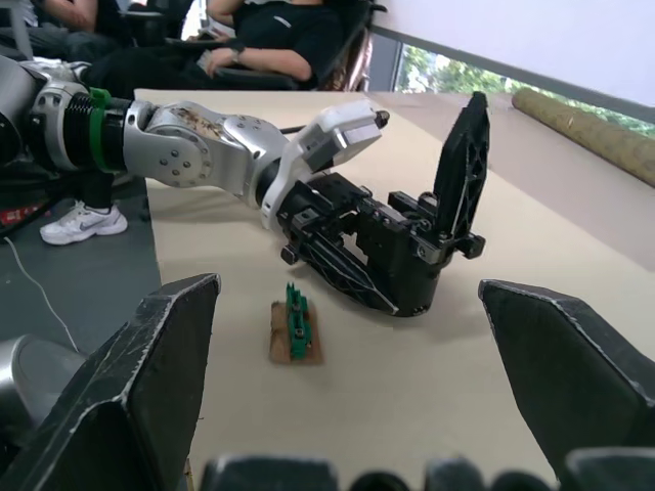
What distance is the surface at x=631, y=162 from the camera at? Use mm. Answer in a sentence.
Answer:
I'd say 475 millimetres.
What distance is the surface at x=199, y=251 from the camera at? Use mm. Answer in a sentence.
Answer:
I'd say 284 millimetres.
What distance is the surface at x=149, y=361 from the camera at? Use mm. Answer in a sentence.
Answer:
I'd say 63 millimetres.
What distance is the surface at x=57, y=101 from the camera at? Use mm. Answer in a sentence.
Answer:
I'd say 282 millimetres.
